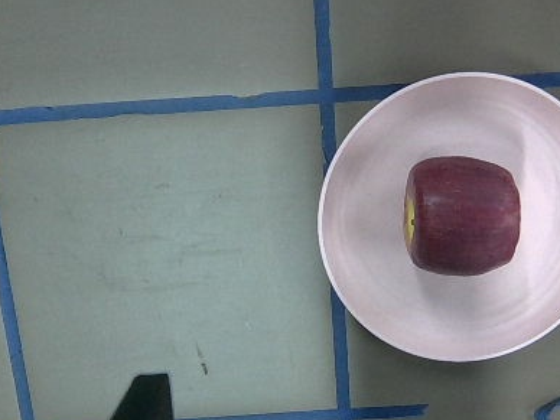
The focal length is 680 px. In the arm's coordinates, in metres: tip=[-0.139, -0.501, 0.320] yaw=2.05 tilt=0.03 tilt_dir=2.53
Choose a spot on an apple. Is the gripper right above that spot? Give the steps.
Apple: at (462, 207)
Spot straight below the gripper: (339, 196)
Error right in the image ≈ 0.070 m
Error up in the image ≈ 0.002 m
Image right, in the arm's axes = (cos(yaw), sin(yaw)) = (cos(2.05), sin(2.05)) = (-0.461, 0.887)
Image up, in the arm's axes = (-sin(yaw), cos(yaw)) = (-0.887, -0.461)
Move = error right × image right + error up × image up = 0.070 × (-0.461, 0.887) + 0.002 × (-0.887, -0.461) = (-0.034, 0.061) m
Target = tip + move = (-0.139, -0.501) + (-0.034, 0.061) = (-0.173, -0.440) m
Length of the move = √((-0.034)² + 0.061²) = 0.070 m
Lined up (within 0.02 m)? 0.070 ≥ 0.02, so no
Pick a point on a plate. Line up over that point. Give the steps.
Plate: at (497, 119)
Spot straight below the gripper: (339, 196)
Error right in the image ≈ 0.107 m
Error up in the image ≈ 0.050 m
Image right, in the arm's axes = (cos(yaw), sin(yaw)) = (cos(2.05), sin(2.05)) = (-0.461, 0.887)
Image up, in the arm's axes = (-sin(yaw), cos(yaw)) = (-0.887, -0.461)
Move = error right × image right + error up × image up = 0.107 × (-0.461, 0.887) + 0.050 × (-0.887, -0.461) = (-0.094, 0.072) m
Target = tip + move = (-0.139, -0.501) + (-0.094, 0.072) = (-0.233, -0.429) m
Length of the move = √((-0.094)² + 0.072²) = 0.118 m
Lined up to begin with (within 0.02 m)? 0.118 ≥ 0.02, so no
